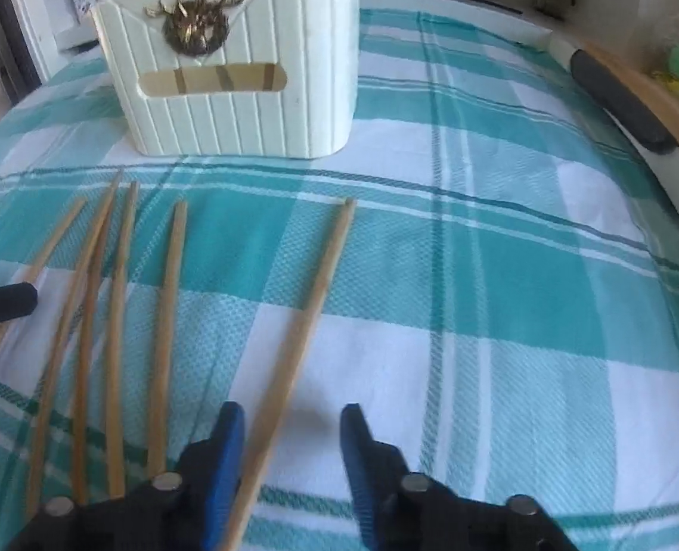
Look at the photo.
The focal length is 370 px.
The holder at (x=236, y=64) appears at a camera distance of 17.6 cm.
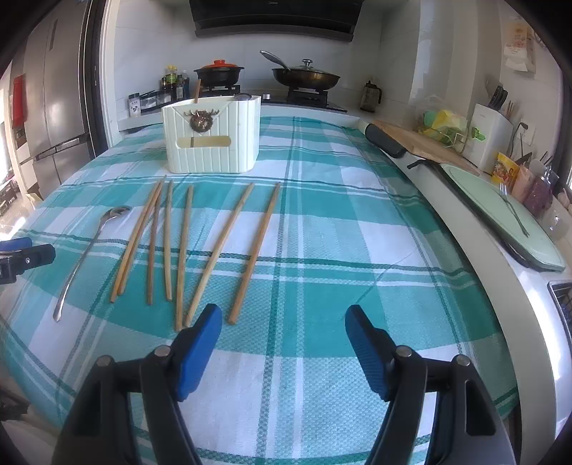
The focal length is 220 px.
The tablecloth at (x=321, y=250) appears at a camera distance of 22.7 cm.
